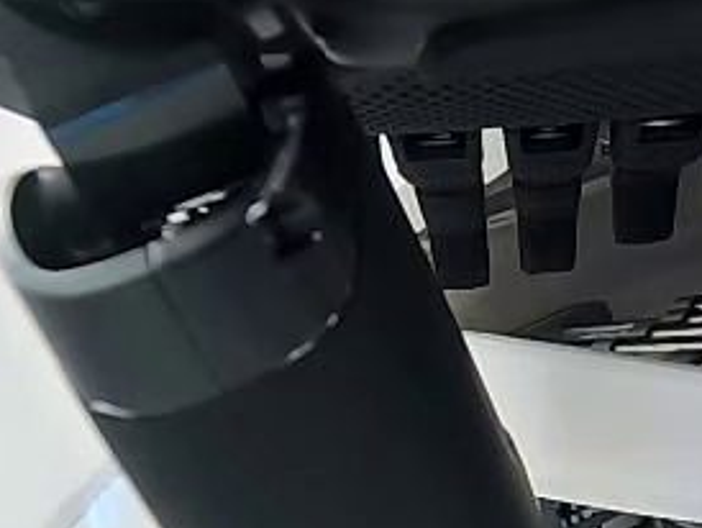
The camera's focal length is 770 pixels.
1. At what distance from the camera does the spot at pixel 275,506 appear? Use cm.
The camera is 6.6 cm from the spot at pixel 275,506.
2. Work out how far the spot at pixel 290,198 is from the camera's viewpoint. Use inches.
About 2.4 in from the camera.
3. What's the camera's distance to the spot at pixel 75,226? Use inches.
Roughly 2.5 in.
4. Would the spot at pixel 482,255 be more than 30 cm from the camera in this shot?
no
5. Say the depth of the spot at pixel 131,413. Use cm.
The camera is 6.3 cm from the spot at pixel 131,413.
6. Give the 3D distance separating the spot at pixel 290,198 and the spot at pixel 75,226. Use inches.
Looks like 0.7 in.
